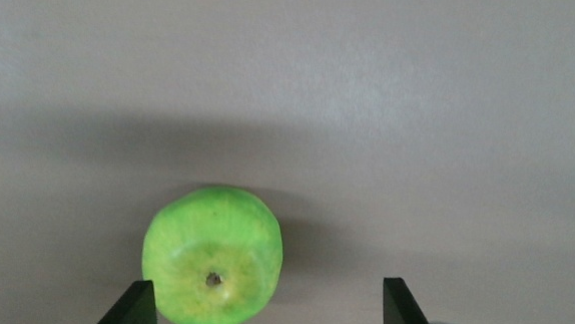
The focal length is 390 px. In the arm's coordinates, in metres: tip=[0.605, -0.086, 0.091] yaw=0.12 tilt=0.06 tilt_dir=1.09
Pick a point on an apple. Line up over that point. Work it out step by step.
Apple: pixel (213, 251)
Spot straight below the gripper: (271, 250)
Error right in the image ≈ -0.029 m
Error up in the image ≈ 0.004 m
Image right, in the arm's axes = (cos(yaw), sin(yaw)) = (cos(0.12), sin(0.12)) = (0.993, 0.120)
Image up, in the arm's axes = (-sin(yaw), cos(yaw)) = (-0.120, 0.993)
Move = error right · image right + error up · image up = -0.029 · (0.993, 0.120) + 0.004 · (-0.120, 0.993) = (-0.029, 0.000) m
Goal = tip + move = (0.605, -0.086) + (-0.029, 0.000) = (0.576, -0.086) m
Length of the move = √((-0.029)² + 0.000²) = 0.029 m
Lined up to begin with (within 0.02 m)? 0.029 ≥ 0.02, so no
